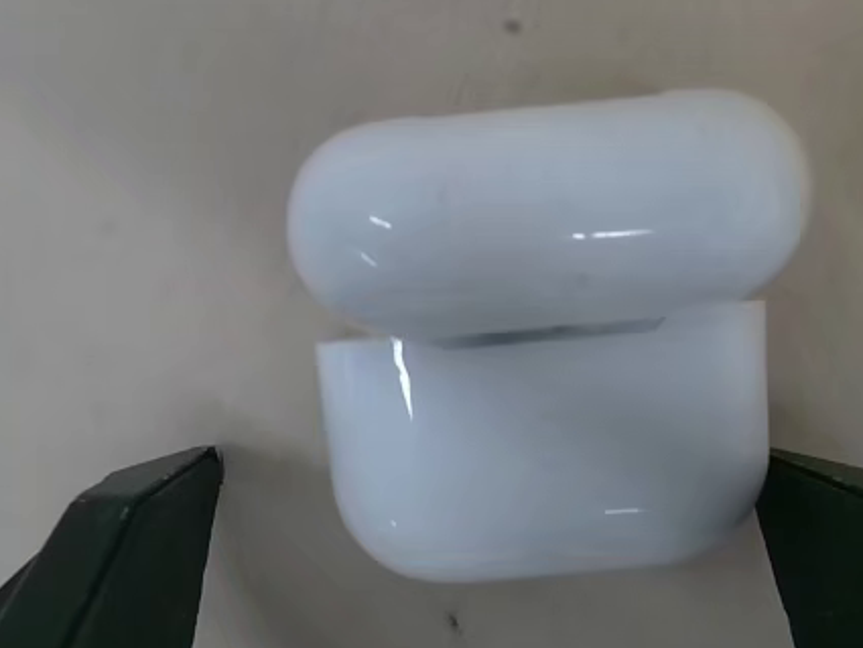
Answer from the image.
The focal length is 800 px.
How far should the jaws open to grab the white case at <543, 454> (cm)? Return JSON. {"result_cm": 4.8}
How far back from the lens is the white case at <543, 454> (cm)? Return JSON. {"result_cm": 8.3}
